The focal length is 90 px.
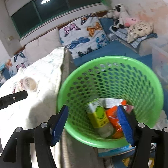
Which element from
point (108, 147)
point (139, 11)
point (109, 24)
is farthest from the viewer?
point (109, 24)

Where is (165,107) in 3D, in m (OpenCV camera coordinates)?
(0.435, 0.133, 0.346)

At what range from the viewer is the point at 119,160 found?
303mm

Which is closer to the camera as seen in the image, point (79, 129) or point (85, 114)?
point (79, 129)

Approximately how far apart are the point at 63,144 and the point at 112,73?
279 mm

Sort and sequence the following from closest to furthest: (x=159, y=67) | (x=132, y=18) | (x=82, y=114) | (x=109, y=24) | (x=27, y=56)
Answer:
(x=82, y=114) → (x=159, y=67) → (x=132, y=18) → (x=109, y=24) → (x=27, y=56)

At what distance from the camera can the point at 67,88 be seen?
0.273m

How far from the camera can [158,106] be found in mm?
145

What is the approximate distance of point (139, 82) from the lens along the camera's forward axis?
0.266 metres

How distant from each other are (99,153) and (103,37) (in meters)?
1.204

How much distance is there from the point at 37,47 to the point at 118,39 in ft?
3.730

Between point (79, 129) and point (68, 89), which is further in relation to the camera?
point (68, 89)

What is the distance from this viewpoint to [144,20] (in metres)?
0.645

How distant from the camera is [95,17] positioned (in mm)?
978

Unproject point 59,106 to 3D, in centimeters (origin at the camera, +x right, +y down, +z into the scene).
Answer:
(-6.2, 5.6, 22.8)

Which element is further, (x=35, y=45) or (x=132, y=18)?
(x=35, y=45)

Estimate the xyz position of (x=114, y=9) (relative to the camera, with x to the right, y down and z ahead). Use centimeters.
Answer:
(40.0, -105.0, 95.5)

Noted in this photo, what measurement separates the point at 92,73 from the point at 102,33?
0.999m

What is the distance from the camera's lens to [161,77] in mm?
419

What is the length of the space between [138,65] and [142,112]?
15.6cm

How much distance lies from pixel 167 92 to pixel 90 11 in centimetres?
192.8

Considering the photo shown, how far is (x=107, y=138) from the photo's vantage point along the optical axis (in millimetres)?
304

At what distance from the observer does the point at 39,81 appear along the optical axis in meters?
0.373
